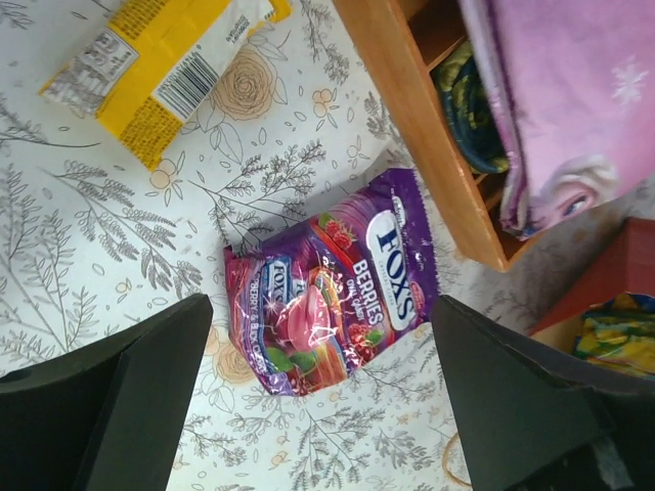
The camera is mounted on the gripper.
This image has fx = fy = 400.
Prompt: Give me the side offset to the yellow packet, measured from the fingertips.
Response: Close to 3.2 inches left.

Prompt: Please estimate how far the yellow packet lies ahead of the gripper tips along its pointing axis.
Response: Roughly 4.0 inches.

